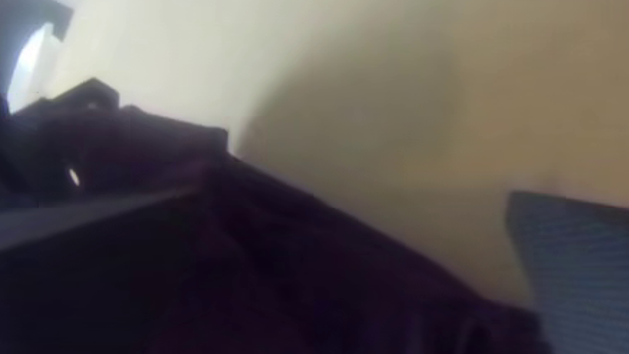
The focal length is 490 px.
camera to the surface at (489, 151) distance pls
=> Approximately 8.8in.
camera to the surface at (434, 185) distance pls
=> Approximately 9.4in.
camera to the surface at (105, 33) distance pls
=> Approximately 24.3in.
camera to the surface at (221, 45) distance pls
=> Approximately 15.7in.
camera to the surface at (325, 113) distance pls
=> Approximately 11.8in.
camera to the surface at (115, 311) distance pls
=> Approximately 3.0in.
